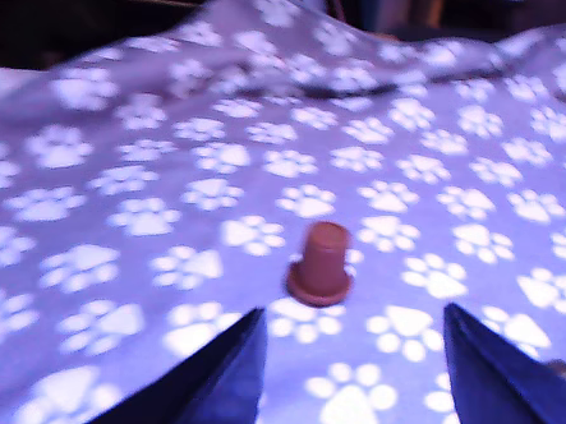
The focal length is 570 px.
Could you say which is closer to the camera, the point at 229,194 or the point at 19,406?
the point at 19,406

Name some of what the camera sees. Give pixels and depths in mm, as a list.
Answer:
- paw-print table cloth [109,179]: 340 mm

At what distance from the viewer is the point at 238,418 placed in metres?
0.107

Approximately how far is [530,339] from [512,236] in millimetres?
76

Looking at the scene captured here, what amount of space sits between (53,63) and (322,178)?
25.9cm

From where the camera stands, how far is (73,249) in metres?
0.288

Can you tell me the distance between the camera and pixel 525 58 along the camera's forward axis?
453 millimetres

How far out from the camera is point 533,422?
0.078 metres

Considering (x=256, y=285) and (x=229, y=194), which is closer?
(x=256, y=285)

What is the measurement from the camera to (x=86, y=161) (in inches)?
13.96

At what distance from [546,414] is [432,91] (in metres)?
0.385

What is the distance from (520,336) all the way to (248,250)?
5.31 inches

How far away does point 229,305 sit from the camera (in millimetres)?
262

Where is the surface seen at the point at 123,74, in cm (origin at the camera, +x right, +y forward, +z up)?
(-10.1, 37.7, 8.8)

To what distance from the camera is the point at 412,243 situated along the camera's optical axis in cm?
30.5

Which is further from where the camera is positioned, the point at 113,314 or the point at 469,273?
the point at 469,273

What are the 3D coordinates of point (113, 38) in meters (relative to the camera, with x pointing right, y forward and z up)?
(-0.142, 0.495, 0.145)

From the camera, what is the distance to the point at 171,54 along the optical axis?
0.401m
